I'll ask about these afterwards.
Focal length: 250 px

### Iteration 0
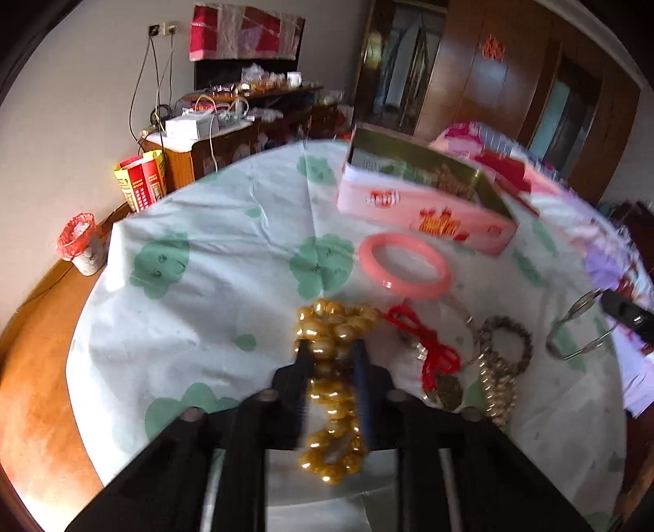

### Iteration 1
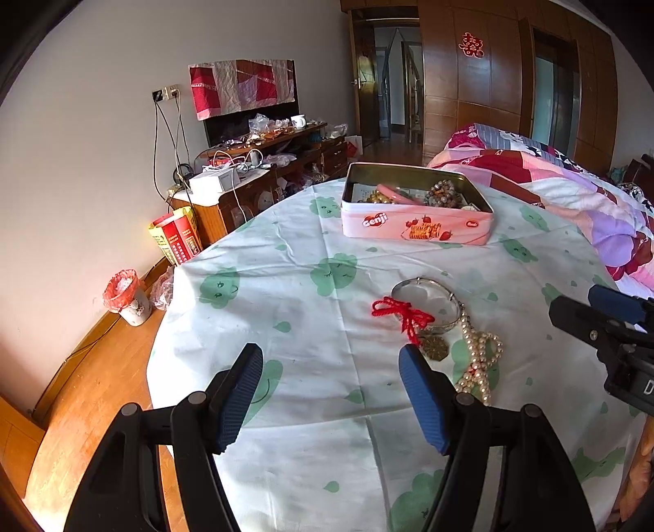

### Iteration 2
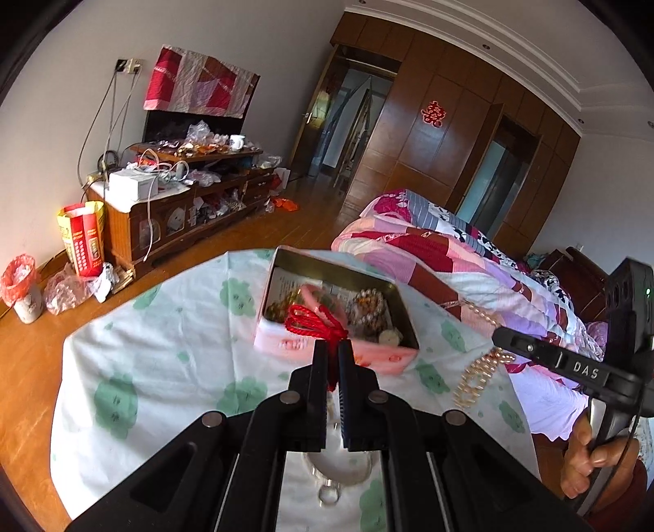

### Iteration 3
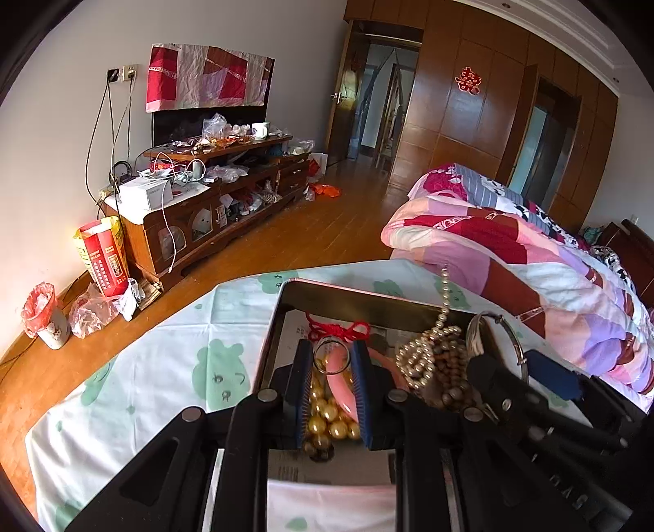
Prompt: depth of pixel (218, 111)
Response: 1087 mm

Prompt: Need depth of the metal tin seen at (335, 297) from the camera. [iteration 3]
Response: 211 mm

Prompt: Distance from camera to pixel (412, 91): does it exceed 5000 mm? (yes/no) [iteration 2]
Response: No

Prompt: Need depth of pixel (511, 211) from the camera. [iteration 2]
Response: 2428 mm

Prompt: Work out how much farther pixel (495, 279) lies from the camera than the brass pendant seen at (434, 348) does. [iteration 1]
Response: 52 mm

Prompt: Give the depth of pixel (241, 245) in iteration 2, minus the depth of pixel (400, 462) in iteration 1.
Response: 1433 mm

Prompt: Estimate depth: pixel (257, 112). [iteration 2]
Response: 1829 mm

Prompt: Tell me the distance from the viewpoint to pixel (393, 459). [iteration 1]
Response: 118 mm

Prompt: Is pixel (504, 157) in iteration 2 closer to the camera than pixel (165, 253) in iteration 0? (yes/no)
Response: No

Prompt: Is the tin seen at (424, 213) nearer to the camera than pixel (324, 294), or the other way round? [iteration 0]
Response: Pixel (324, 294)

